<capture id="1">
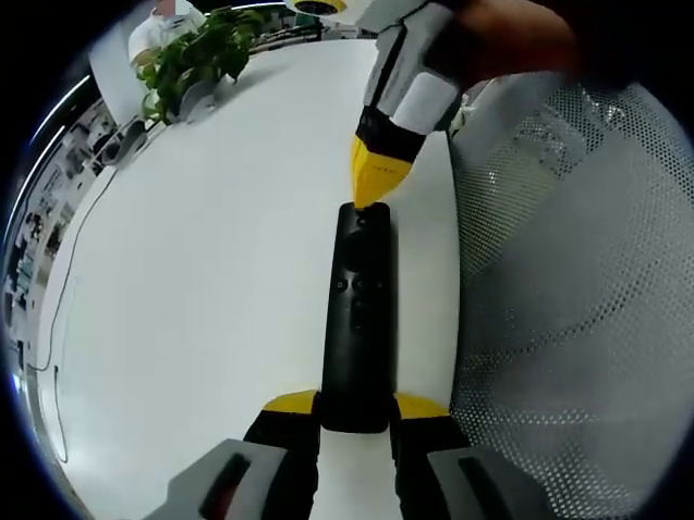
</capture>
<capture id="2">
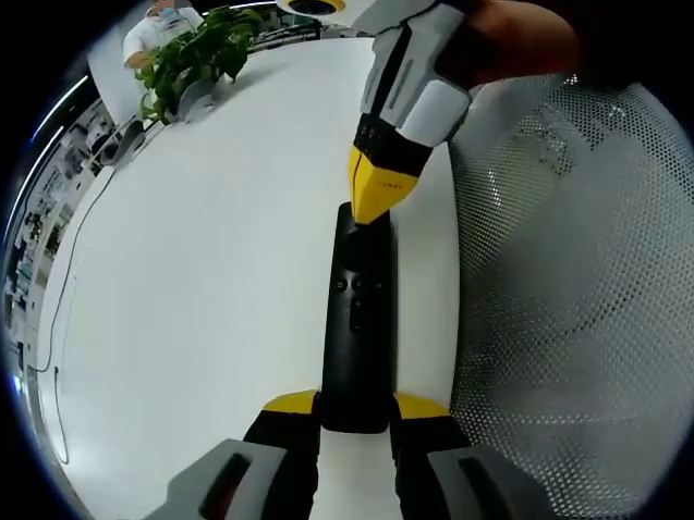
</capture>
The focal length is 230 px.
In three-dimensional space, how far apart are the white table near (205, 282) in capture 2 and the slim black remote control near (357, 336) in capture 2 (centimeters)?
About 12.9 centimetres.
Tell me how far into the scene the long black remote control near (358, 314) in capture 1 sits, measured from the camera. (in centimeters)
About 12.4 centimetres.
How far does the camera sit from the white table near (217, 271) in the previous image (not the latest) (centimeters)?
About 16.3 centimetres.
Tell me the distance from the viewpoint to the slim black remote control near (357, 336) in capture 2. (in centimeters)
About 12.0 centimetres.
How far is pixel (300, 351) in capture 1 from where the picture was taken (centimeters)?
About 13.1 centimetres.
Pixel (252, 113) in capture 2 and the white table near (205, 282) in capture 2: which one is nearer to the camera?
The white table near (205, 282) in capture 2.
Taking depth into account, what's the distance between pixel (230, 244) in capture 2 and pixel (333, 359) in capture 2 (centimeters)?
About 12.6 centimetres.
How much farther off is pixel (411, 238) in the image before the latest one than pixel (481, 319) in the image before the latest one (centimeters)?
About 3.8 centimetres.
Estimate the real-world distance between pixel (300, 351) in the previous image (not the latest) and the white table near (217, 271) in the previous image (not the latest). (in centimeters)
About 9.5 centimetres.
